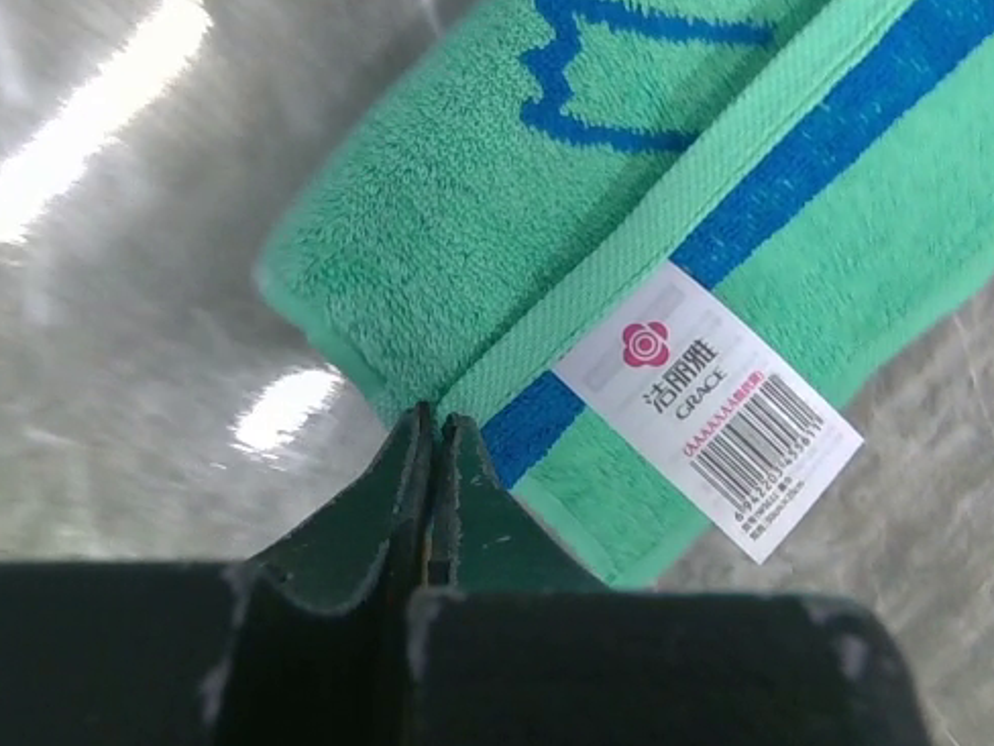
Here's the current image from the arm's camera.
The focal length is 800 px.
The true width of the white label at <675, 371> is 33 mm.
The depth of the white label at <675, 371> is 161 mm.
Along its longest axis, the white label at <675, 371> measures 58 mm.
